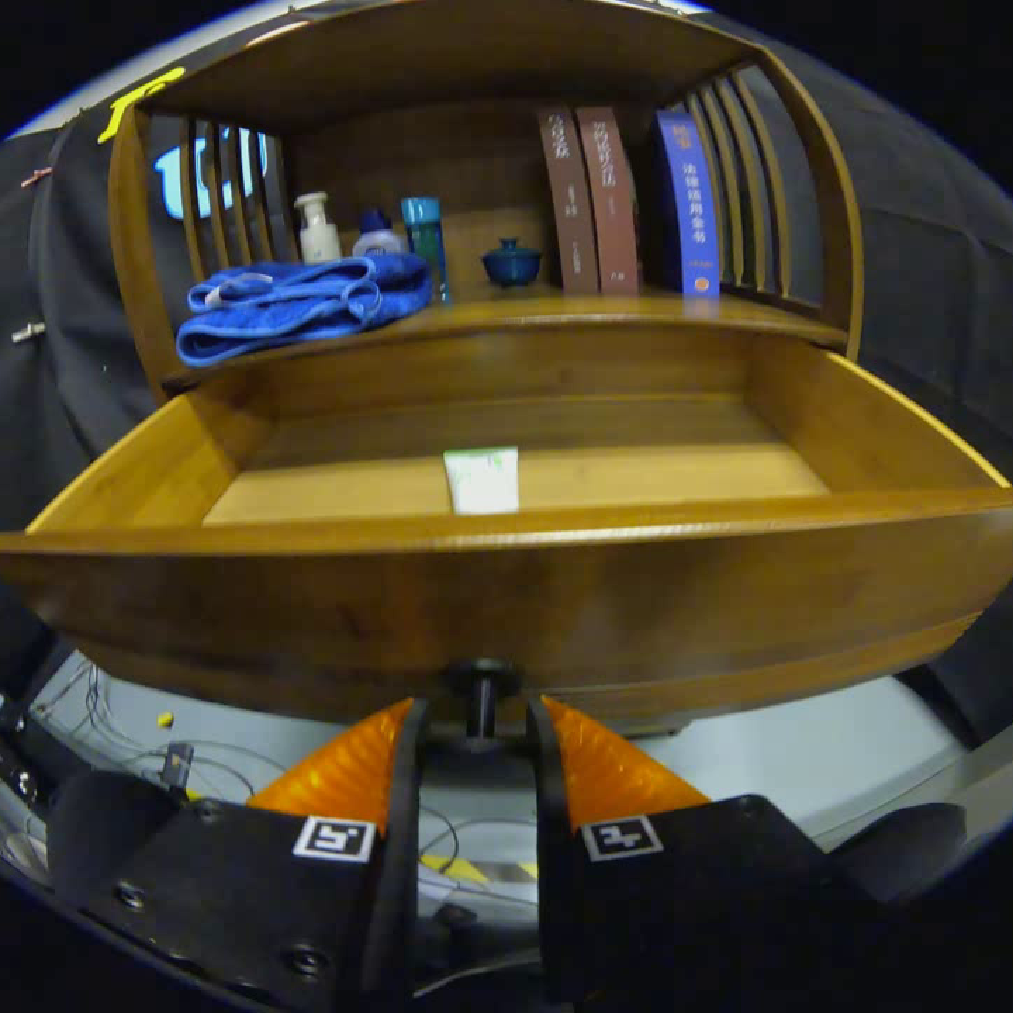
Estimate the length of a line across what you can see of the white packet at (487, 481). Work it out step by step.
True size ≈ 4.6 cm
Edge pixels: (449, 483), (518, 480)
Size in pixels = √((518 - 449)² + (483 - 480)²) = 69 px
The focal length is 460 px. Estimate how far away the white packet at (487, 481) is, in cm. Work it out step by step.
Depth = focal length · true size / size in pixels = 460 · 4.6 / 69 = 30.7 cm
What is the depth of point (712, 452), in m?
0.317
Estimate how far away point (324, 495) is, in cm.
32.1
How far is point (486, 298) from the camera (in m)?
0.358
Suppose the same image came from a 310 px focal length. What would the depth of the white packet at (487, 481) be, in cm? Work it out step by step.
Depth = focal length · true size / size in pixels = 310 · 4.6 / 69 = 20.7 cm
